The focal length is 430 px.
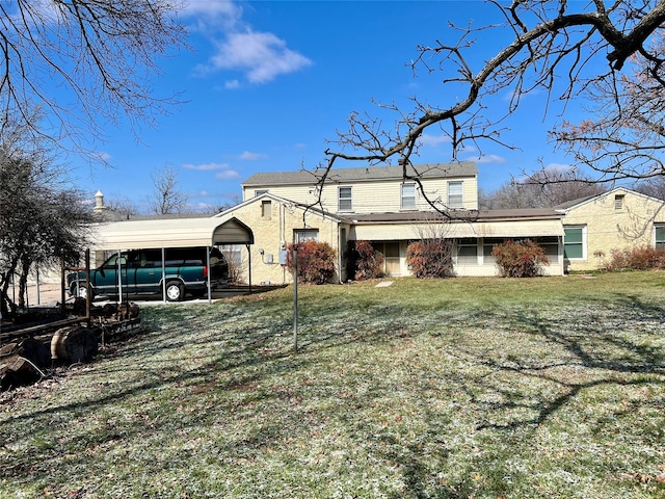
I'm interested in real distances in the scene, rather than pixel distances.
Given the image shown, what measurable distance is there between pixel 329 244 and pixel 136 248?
8.68 m

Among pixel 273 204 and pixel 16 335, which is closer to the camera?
pixel 16 335

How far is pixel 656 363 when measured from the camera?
6.50 meters

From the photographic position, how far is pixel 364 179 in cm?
2638

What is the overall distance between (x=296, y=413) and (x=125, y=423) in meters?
1.95

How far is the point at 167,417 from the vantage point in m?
5.07

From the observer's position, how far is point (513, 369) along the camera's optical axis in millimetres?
6512

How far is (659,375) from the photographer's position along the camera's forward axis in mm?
5922

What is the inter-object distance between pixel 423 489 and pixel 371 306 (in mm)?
9733

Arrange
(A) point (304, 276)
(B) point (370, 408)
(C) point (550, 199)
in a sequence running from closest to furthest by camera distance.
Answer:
(B) point (370, 408), (A) point (304, 276), (C) point (550, 199)

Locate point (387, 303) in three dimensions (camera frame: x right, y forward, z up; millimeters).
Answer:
(1734, 13703, -1701)

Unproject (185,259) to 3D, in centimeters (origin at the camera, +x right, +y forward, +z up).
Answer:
(-538, 1577, -36)

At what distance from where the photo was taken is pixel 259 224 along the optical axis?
21406 millimetres

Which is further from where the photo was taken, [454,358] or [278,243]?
[278,243]

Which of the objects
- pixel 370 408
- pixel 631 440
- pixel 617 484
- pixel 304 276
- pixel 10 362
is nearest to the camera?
pixel 617 484

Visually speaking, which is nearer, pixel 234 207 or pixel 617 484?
pixel 617 484

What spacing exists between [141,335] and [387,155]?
8094mm

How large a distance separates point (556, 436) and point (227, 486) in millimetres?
3185

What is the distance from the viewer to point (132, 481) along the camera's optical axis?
366 centimetres

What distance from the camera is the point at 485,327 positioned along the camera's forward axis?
9.51 meters

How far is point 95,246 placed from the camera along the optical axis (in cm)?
1339

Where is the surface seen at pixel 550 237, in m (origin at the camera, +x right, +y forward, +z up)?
(10.87, 21.53, 0.60)

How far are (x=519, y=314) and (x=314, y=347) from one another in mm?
5825
